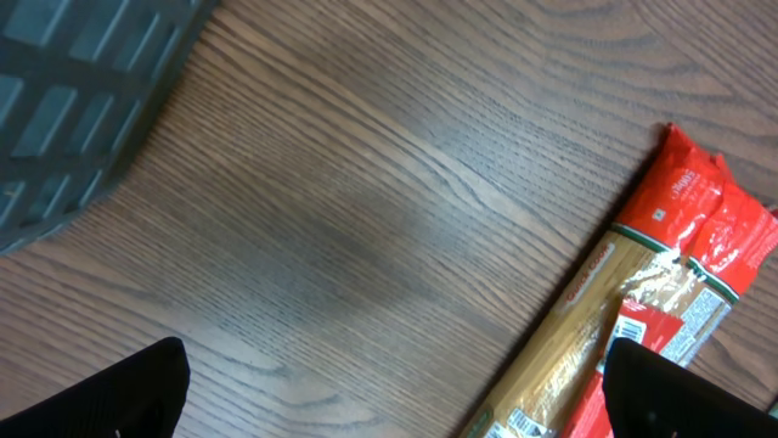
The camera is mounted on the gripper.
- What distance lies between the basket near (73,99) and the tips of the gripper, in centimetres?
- 14.5 centimetres
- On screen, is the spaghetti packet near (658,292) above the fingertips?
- yes
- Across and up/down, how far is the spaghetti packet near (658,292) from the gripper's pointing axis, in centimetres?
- 14.4 centimetres right, 5.5 centimetres down
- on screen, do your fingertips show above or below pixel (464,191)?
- below
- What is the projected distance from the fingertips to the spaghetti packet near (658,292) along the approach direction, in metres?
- 0.102 metres
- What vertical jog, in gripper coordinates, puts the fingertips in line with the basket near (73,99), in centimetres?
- 4.9 centimetres up
